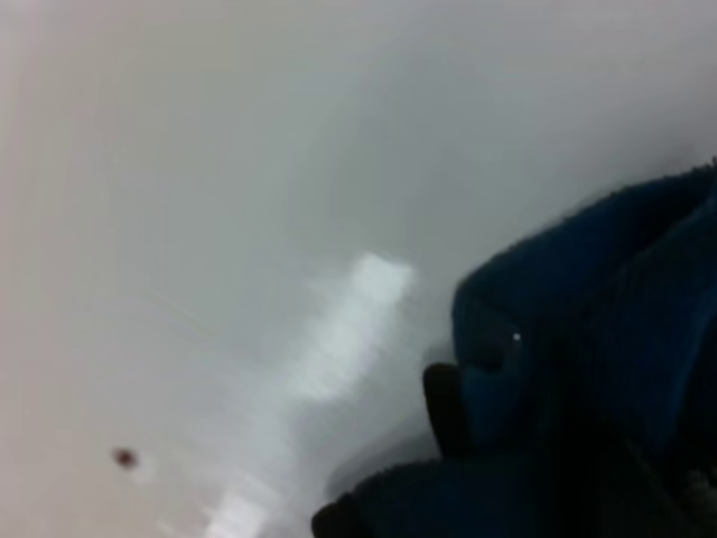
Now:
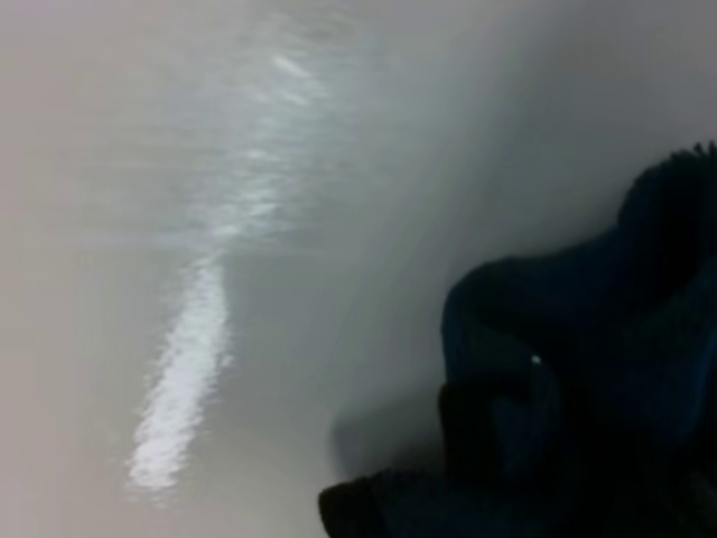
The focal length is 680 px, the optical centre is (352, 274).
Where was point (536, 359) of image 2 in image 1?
moved
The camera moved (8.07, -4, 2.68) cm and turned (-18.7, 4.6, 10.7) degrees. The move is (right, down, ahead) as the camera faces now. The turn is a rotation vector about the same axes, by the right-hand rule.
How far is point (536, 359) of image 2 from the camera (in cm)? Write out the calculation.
Same point in image 1: it moved, so can't triangulate
Estimated depth ≈ 11.7 cm
